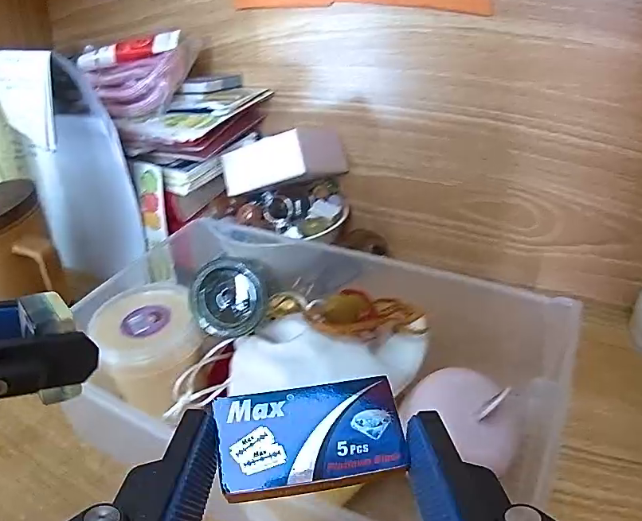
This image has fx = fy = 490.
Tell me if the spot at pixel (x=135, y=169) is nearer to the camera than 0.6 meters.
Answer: Yes
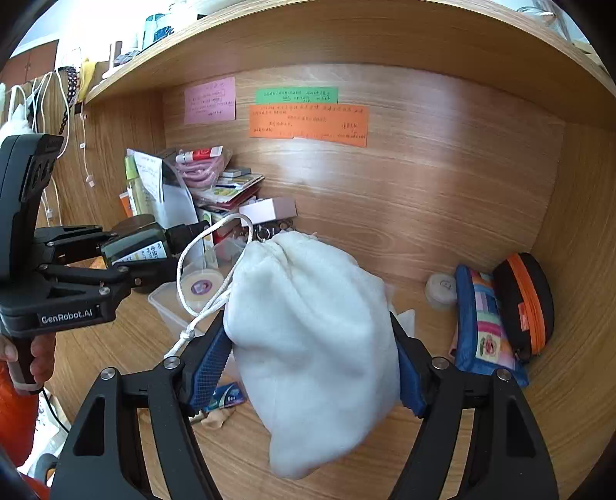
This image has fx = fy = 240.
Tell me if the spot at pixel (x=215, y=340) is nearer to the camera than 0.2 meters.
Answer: Yes
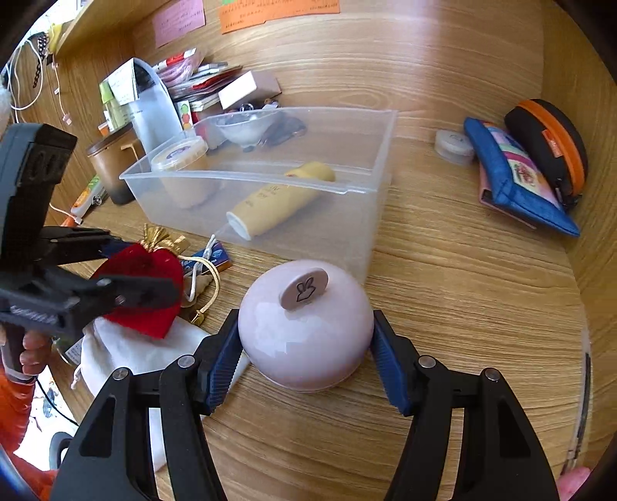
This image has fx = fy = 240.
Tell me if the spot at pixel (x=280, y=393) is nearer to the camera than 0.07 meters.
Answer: No
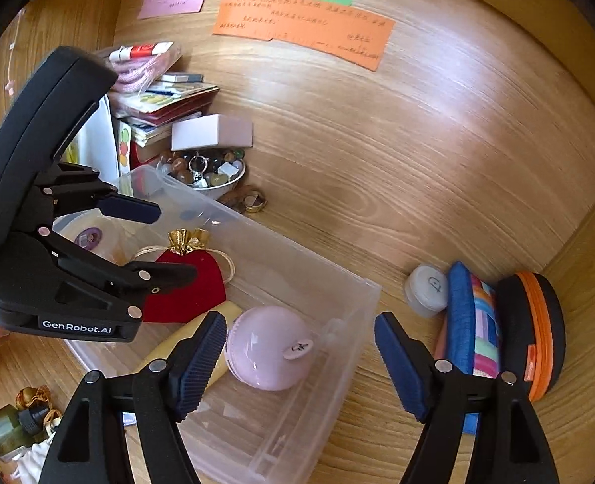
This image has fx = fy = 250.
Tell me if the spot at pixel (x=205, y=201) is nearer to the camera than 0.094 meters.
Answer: No
